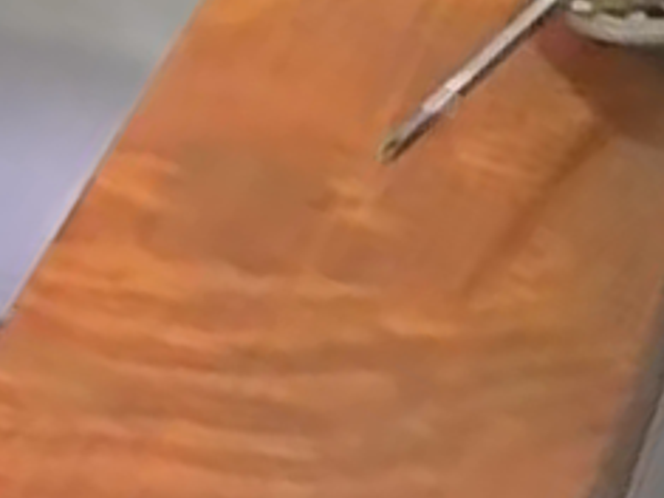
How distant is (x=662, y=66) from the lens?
46.8 centimetres

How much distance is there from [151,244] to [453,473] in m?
0.099

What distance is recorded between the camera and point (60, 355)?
0.451 meters

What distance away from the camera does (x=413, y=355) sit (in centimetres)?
43.8

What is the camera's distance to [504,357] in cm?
43.2

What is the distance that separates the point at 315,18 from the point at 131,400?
0.369 ft

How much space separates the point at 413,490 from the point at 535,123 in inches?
4.09

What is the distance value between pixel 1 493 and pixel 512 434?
11.7cm

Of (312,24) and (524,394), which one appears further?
(312,24)

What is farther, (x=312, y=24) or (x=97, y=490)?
(x=312, y=24)

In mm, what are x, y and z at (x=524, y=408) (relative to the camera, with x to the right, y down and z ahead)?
(43, 36, 423)

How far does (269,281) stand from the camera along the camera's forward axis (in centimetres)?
45.4

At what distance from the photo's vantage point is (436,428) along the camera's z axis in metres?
0.426

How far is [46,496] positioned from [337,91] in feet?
0.400

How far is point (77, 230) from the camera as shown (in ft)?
1.556

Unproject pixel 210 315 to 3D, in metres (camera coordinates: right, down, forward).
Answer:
(-0.028, 0.016, 0.452)

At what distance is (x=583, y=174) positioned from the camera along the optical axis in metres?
0.457

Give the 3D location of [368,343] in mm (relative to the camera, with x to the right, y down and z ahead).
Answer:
(9, 22, 442)

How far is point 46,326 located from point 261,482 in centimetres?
6.8

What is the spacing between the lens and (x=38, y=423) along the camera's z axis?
0.445m
